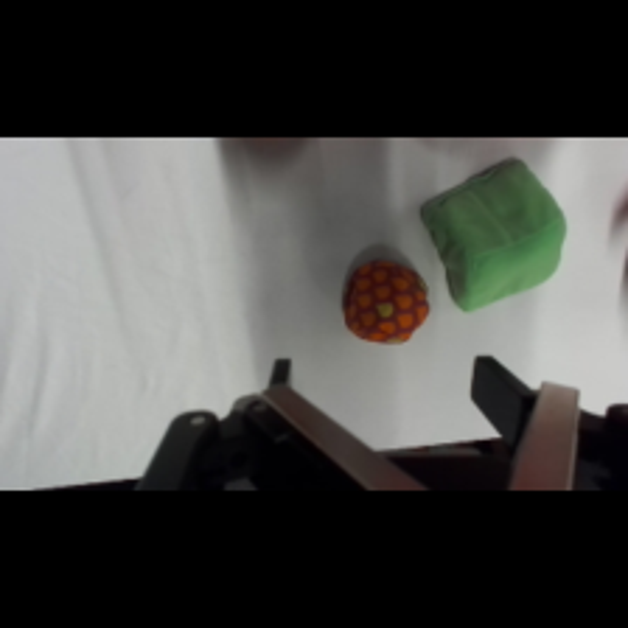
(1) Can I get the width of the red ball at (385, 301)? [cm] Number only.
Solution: 6.2
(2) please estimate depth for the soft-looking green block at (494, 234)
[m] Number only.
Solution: 0.247
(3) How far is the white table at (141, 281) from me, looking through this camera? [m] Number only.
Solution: 0.289
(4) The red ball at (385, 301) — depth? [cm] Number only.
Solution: 24.4
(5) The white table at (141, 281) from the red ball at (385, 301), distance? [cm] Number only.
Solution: 20.4
